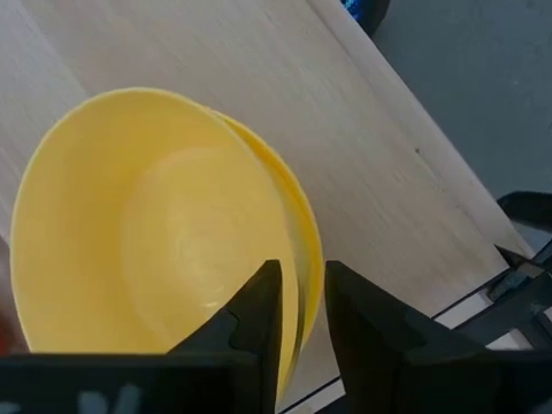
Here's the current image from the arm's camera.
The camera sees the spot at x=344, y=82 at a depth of 16.6 cm.
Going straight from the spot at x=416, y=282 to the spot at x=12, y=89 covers 22.2 cm.
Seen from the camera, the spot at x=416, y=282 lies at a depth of 16.9 cm.
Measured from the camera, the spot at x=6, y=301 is 36.9 cm away.
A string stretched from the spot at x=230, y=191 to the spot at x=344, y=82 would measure 7.2 cm.
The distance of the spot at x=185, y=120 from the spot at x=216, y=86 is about 5.6 cm.
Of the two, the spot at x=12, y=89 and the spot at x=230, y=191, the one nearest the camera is the spot at x=230, y=191.
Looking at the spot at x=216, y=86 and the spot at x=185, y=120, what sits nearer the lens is the spot at x=185, y=120.
